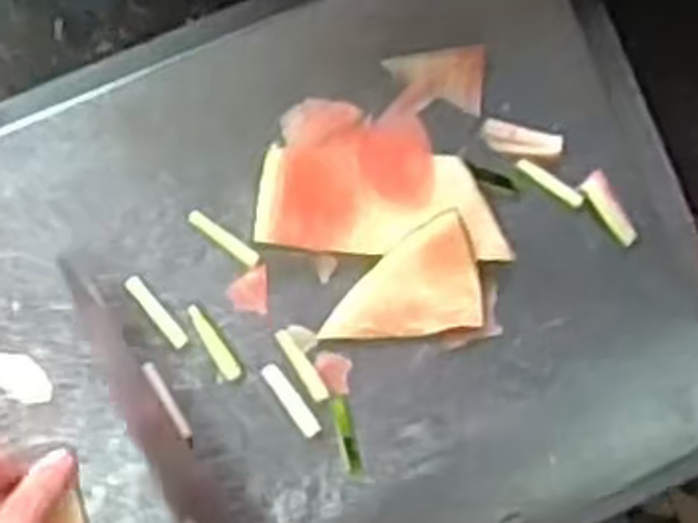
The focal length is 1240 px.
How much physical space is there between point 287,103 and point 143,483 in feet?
0.572

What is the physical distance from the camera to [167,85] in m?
0.534

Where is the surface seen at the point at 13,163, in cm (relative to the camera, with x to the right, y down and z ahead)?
(-13.9, -4.1, 51.3)

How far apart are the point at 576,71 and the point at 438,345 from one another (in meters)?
0.136

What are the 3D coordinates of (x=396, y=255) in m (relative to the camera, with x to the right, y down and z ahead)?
(0.020, -0.002, 0.529)

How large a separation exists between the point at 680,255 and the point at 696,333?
36 millimetres

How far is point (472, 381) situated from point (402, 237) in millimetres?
74

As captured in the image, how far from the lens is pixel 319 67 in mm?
544

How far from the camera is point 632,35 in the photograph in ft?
1.968

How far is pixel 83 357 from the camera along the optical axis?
0.515m

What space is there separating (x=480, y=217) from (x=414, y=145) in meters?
0.042

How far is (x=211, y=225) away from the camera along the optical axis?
52.6 centimetres

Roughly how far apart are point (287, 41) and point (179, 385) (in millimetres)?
156

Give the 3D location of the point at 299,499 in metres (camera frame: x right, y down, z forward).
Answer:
(-0.021, 0.103, 0.530)

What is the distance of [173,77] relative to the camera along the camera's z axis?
0.535m

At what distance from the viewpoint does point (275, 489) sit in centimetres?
52.7

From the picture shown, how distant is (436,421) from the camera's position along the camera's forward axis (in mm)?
547

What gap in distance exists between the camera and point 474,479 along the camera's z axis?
1.798ft
